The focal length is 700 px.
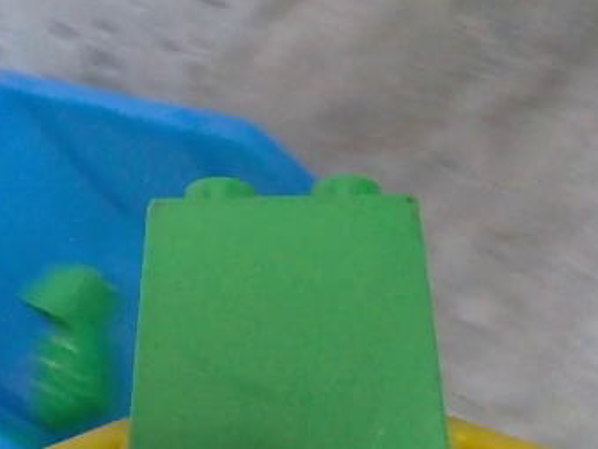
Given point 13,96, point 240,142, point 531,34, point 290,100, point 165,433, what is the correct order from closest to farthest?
point 165,433
point 240,142
point 13,96
point 531,34
point 290,100

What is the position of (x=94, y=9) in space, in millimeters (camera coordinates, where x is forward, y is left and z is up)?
(473, 142, 149)

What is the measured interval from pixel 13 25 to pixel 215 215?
0.42 metres

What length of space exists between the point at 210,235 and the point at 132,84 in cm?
46.0

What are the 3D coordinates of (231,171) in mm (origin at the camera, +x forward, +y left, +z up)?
(291, 28, 22)

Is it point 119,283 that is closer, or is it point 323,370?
point 323,370

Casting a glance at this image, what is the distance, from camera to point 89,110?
1.077 feet

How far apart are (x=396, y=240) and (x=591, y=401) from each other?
22.3 cm

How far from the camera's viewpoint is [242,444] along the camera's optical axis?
0.234 feet

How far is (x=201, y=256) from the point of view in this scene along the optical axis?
3.17 inches

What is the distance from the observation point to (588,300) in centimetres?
29.4

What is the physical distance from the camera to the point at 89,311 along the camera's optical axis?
14.82 inches

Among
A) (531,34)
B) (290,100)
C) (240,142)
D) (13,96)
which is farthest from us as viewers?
(290,100)

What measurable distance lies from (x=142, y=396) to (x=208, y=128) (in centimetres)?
21.1

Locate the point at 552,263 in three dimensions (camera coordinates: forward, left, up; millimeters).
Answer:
(310, -111, -17)

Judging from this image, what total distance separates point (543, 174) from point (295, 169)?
0.14 meters

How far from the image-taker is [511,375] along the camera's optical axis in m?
0.29

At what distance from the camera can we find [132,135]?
0.32 metres

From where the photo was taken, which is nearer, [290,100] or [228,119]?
[228,119]

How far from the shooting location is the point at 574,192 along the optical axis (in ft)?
1.08

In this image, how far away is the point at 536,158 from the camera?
34.7 cm

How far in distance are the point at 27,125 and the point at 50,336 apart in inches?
4.69
